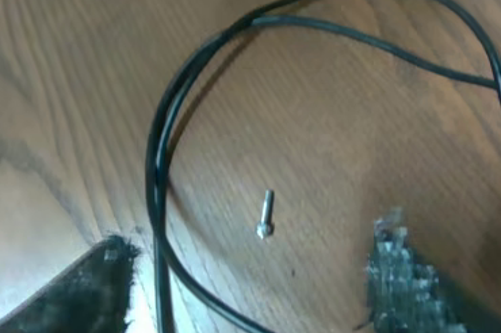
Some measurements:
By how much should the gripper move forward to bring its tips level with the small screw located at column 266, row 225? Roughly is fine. 10 centimeters
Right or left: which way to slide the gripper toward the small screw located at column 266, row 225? right
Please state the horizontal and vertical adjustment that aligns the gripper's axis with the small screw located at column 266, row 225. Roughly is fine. 1 centimeter to the right, 7 centimeters down
